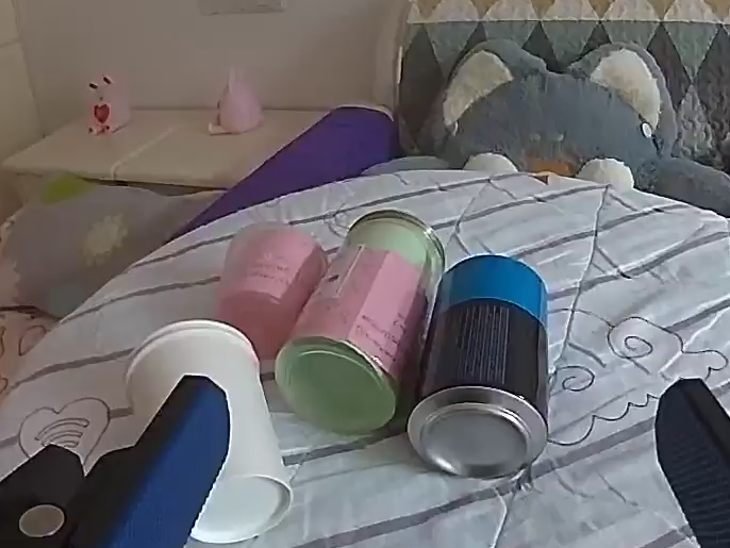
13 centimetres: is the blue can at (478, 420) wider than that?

No.

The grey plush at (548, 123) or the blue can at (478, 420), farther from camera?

The grey plush is farther.

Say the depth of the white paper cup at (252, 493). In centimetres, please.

About 25.4 centimetres.

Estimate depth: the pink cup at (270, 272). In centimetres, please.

Around 37.8 centimetres.

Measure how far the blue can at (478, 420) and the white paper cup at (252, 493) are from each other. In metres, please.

My estimate is 0.102 metres.

